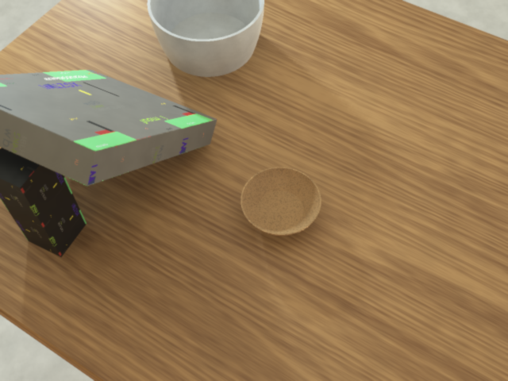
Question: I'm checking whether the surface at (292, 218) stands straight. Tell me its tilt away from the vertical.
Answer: 90 deg

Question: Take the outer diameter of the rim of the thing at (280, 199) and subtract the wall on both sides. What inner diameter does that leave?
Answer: 8 cm

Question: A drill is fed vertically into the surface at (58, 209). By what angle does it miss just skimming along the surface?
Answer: 0 deg

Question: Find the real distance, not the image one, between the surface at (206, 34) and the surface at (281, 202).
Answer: 28 cm

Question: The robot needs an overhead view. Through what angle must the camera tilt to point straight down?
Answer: 33 deg

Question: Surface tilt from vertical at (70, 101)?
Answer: 49 deg

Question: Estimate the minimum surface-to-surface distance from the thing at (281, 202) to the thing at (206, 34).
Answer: 16 cm

